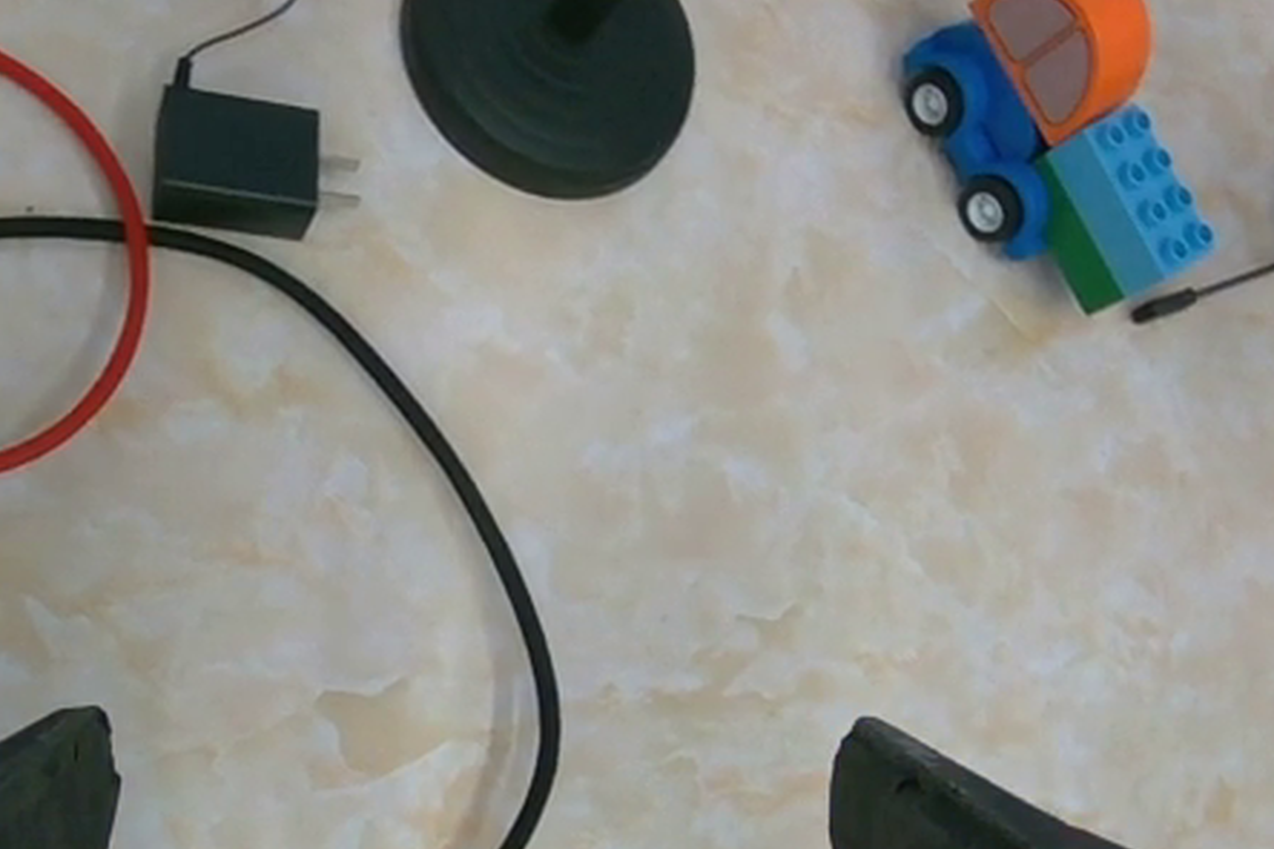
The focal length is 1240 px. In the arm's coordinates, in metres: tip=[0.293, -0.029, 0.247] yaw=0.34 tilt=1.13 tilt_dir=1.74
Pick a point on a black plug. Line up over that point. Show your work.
Black plug: at (239, 159)
Going straight down, the gripper lands at: (199, 826)
Gap right in the picture ≈ -0.003 m
Gap up in the picture ≈ 0.196 m
Picture right, in the arm's axes = (cos(yaw), sin(yaw)) = (cos(0.34), sin(0.34)) = (0.943, 0.333)
Picture up, in the arm's axes = (-sin(yaw), cos(yaw)) = (-0.333, 0.943)
Move = gap right * picture right + gap up * picture up = -0.003 * (0.943, 0.333) + 0.196 * (-0.333, 0.943) = (-0.068, 0.184) m
Target = tip + move = (0.293, -0.029) + (-0.068, 0.184) = (0.225, 0.155) m
Distance to move = sqrt((-0.068)^2 + 0.184^2) = 0.196 m
Lined up to begin with (within 0.02 m)? 0.196 >= 0.02, so no
